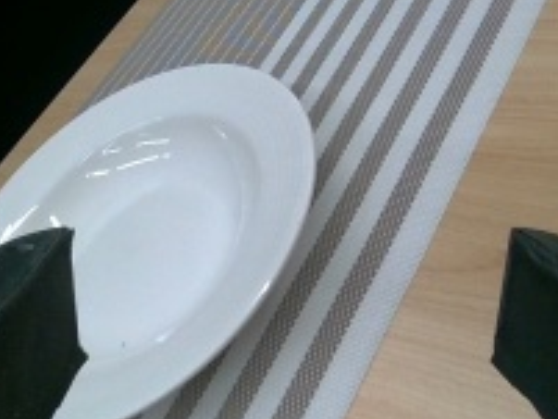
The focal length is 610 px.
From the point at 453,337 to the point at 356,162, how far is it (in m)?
0.101

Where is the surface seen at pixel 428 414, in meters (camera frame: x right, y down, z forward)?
(0.048, 0.067, 0.198)

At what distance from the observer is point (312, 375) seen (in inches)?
8.82

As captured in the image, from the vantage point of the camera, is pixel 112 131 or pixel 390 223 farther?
pixel 112 131

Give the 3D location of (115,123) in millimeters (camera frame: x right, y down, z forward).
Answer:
(-94, -49, 341)

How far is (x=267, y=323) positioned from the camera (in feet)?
0.813

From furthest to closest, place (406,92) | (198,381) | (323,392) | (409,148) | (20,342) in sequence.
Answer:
(406,92)
(409,148)
(198,381)
(323,392)
(20,342)

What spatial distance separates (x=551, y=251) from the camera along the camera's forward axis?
86 millimetres

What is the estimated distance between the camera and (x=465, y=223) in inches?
9.37

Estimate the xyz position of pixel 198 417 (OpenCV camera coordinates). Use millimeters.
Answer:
(-32, 82, 233)

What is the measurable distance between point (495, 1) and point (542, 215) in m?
0.137

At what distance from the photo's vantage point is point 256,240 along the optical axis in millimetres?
240

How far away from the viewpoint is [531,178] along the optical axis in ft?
0.780

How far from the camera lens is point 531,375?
89 millimetres

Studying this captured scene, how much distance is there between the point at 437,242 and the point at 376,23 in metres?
0.158

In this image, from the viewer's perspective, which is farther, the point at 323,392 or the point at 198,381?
the point at 198,381

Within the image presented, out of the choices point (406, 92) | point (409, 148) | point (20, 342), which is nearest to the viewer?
point (20, 342)

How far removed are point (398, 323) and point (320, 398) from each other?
0.039m

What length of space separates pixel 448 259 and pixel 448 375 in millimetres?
47

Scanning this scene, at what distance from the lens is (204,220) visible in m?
0.304

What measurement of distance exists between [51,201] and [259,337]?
0.529ft

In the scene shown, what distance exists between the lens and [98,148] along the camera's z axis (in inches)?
13.37

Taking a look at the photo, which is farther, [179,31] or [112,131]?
[179,31]
